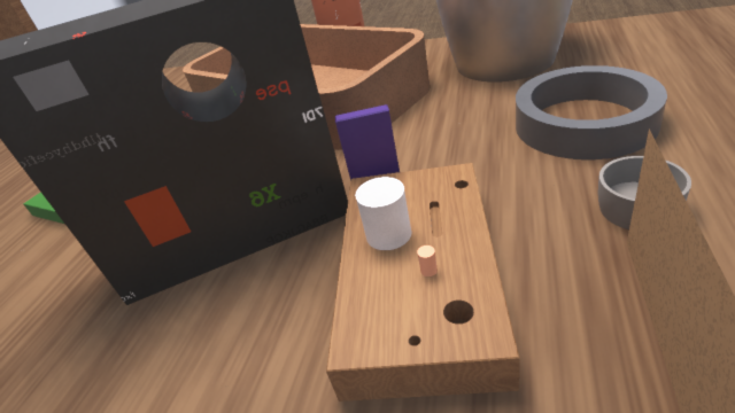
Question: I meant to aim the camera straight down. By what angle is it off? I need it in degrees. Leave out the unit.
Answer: 53

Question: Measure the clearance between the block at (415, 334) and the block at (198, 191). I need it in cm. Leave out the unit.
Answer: 0.4

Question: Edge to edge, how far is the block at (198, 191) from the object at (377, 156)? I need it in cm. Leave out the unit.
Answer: 0.6

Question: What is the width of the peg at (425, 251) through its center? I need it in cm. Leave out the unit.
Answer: 0.8

